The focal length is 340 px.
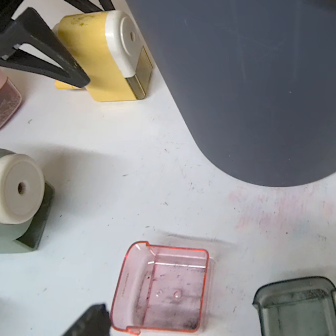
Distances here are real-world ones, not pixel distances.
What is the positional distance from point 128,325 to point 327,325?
0.15 m

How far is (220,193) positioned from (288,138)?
0.330 feet

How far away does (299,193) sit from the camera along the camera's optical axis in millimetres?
283

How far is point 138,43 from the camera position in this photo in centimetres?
35.6

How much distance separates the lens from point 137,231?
1.032 ft

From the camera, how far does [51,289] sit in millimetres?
313

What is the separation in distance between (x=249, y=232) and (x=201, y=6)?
18.5 centimetres

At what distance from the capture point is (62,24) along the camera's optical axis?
0.34m

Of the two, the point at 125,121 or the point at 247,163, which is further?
the point at 125,121

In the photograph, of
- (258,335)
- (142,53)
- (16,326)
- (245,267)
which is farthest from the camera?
(142,53)

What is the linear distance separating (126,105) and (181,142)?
84mm

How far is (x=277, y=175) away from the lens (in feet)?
0.89

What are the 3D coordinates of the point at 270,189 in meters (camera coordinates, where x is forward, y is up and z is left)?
(0.294, -0.017, -0.092)

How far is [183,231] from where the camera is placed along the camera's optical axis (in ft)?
0.99

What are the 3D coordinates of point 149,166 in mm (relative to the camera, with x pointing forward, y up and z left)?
(343, 2, 15)

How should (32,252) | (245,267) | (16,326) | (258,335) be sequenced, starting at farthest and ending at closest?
(32,252), (16,326), (245,267), (258,335)

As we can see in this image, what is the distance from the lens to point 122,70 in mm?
348

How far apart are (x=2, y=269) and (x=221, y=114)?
234 mm

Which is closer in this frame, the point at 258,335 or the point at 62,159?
the point at 258,335

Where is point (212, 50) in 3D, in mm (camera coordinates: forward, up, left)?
(170, 56, -23)

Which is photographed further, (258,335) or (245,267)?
(245,267)

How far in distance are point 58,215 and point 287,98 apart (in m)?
0.24

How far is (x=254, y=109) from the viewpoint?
0.20 meters
